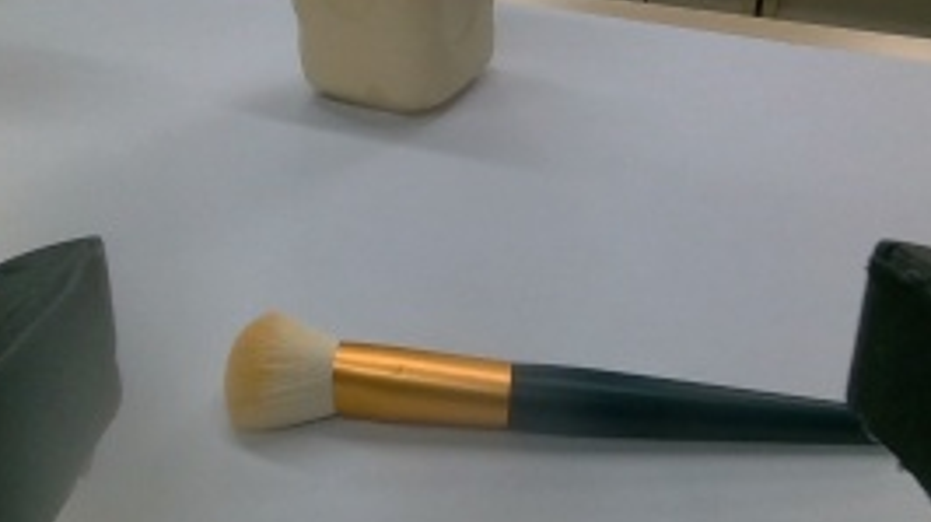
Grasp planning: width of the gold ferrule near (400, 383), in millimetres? 19 mm
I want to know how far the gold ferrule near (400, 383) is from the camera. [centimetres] 19.7 cm
